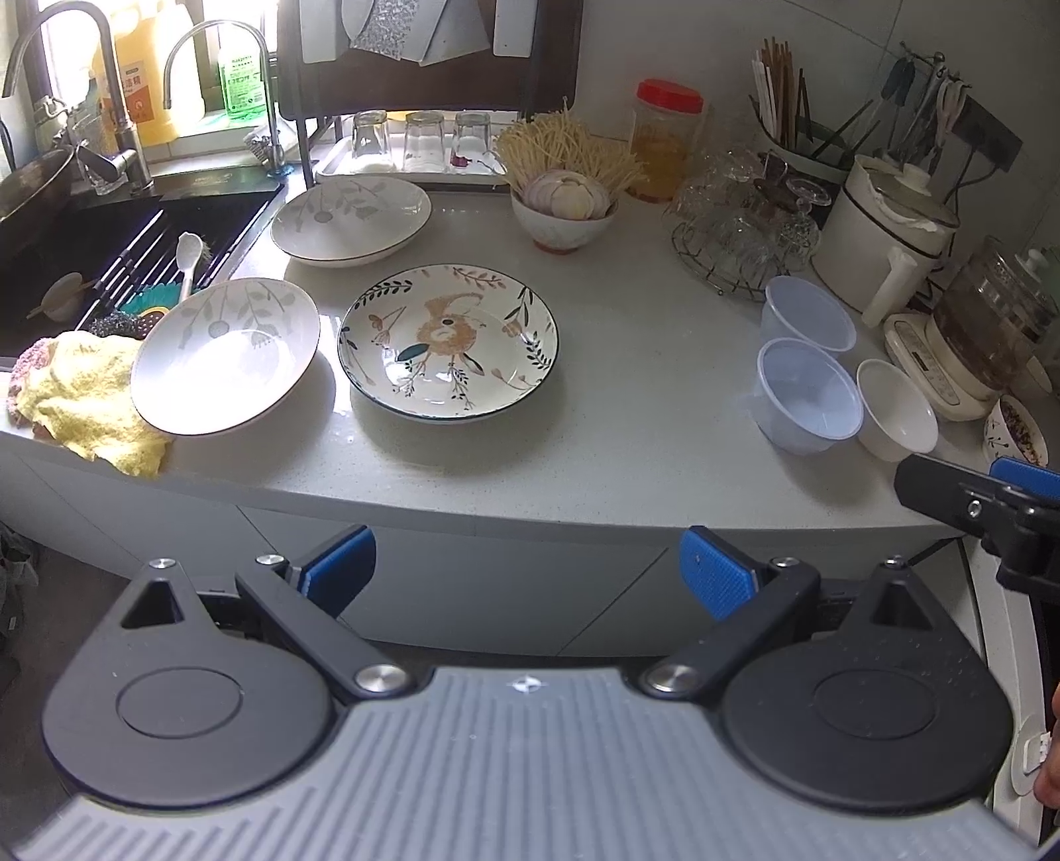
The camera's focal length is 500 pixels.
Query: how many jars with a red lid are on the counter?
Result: There is one jar with a red lid.
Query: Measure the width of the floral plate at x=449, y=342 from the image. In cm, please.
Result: 18.3
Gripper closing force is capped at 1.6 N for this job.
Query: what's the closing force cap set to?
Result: It's capped at 1.6 N.
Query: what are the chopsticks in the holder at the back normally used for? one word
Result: Eating
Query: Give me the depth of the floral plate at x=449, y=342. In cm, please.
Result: 42.5
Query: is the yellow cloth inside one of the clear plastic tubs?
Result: No, it's lying at the counter edge by the sink.
